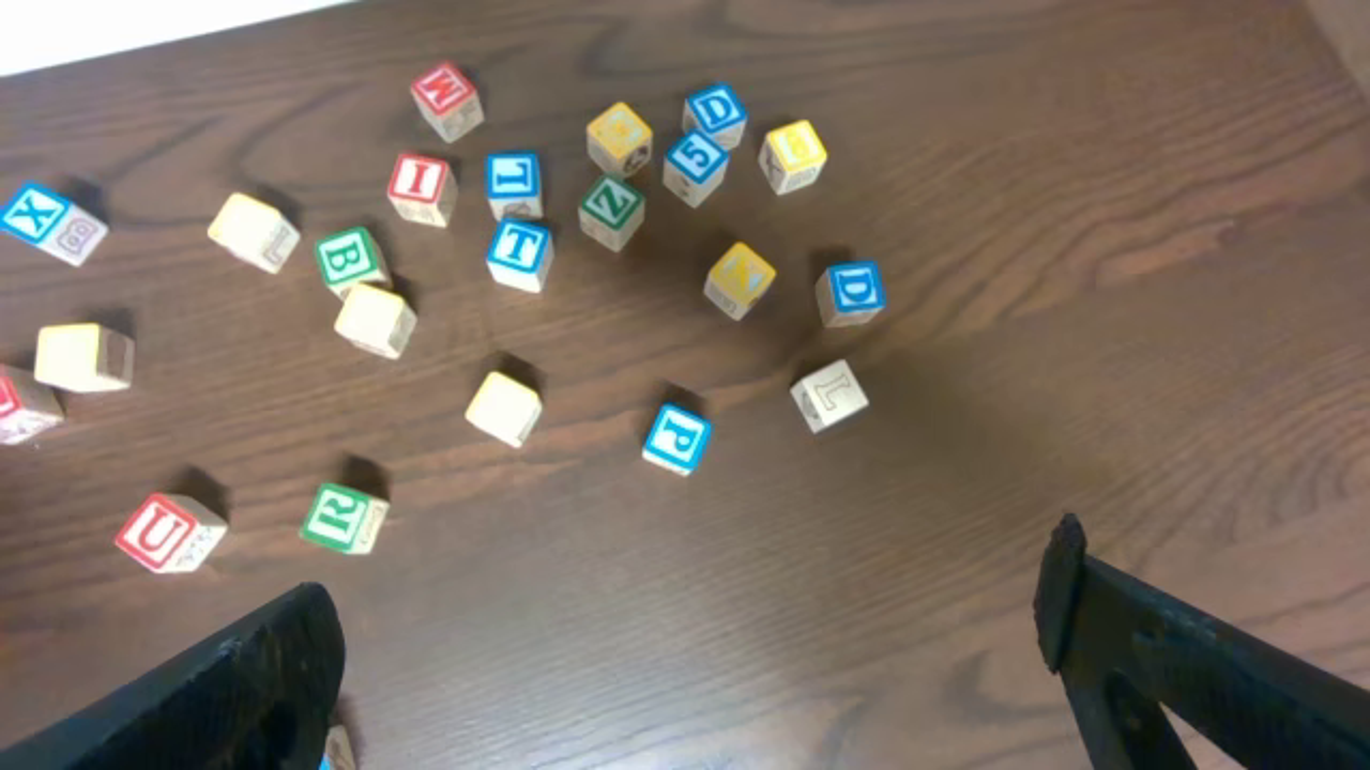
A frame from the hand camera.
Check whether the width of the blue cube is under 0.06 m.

yes

